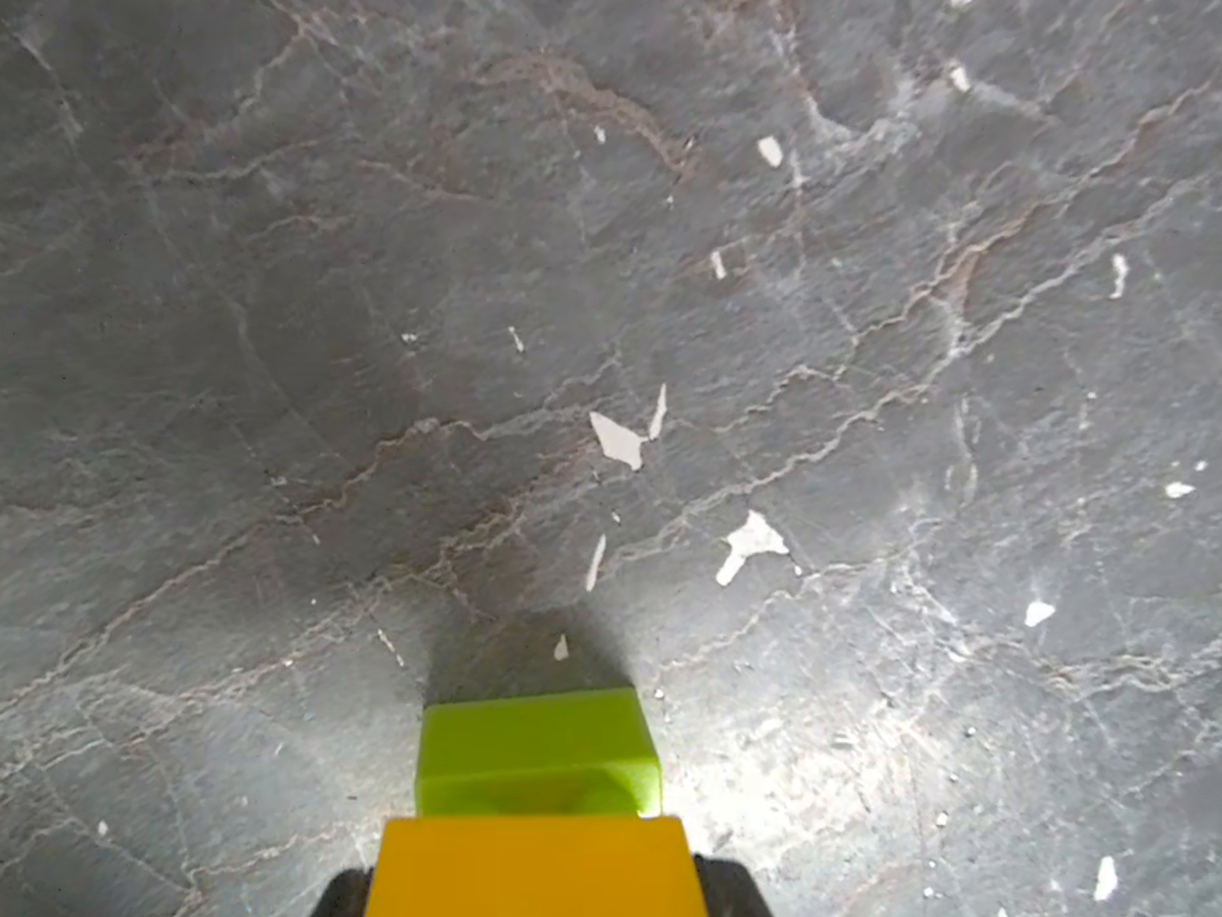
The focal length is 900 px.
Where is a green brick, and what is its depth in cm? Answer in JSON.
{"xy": [527, 754], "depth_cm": 11.7}
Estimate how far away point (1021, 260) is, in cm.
12.5
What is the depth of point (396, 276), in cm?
12.0
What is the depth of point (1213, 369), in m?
0.13
